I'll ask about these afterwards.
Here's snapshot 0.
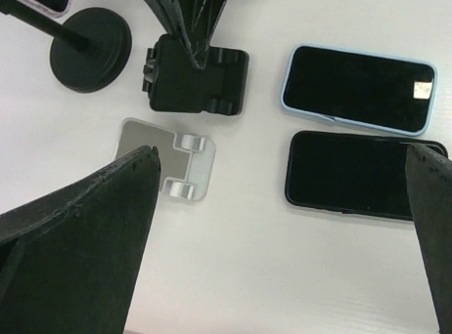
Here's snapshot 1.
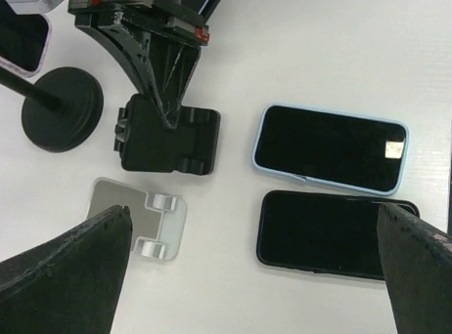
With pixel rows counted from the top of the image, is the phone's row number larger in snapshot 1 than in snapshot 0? yes
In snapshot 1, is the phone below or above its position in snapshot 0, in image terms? below
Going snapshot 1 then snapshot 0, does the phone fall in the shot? no
